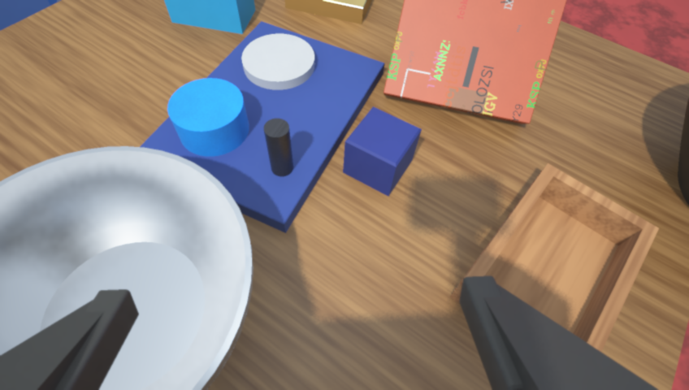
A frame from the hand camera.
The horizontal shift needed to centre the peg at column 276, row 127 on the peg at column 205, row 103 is 4.9 centimeters.
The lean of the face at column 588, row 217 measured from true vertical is 0°.
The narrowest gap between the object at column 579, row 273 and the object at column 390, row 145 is 5.7 centimeters.
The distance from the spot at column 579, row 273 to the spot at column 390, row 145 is 11.3 centimeters.
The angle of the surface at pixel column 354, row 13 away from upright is 0°.
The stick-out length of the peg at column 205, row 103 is 2.1 centimeters.
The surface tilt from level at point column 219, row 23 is 90°.
